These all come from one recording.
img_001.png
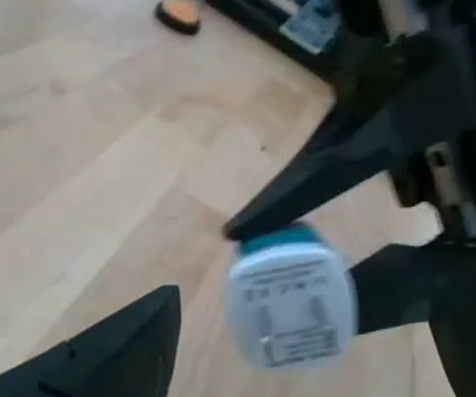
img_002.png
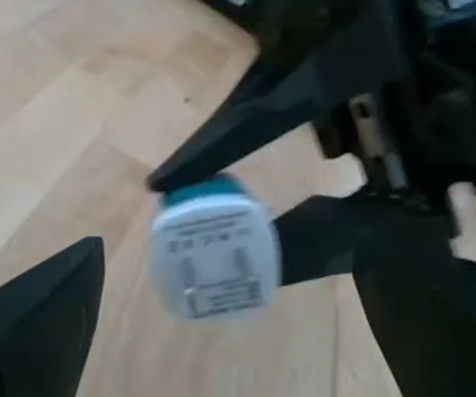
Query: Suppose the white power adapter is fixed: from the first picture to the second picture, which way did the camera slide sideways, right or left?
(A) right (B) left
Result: A
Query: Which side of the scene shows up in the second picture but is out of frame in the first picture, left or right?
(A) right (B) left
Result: A
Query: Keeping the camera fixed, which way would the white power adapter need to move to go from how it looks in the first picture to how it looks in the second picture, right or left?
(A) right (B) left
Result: B
